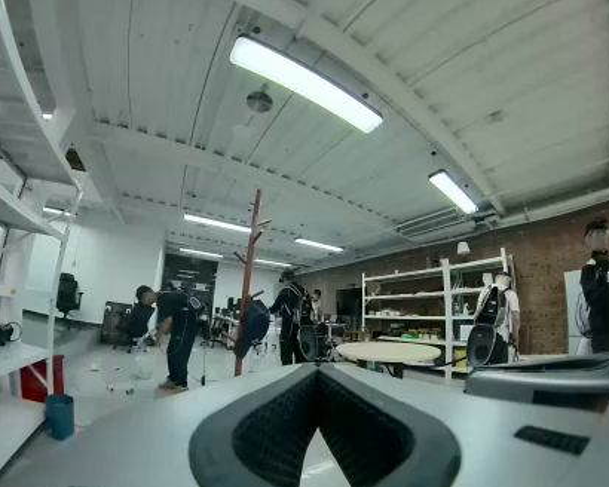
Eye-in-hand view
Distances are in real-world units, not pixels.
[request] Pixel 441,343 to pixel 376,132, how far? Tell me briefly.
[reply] About 10.6 feet.
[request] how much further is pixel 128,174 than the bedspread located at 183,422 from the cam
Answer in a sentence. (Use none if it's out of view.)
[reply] none
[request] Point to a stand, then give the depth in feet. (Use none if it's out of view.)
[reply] 248,265, 3.5 feet
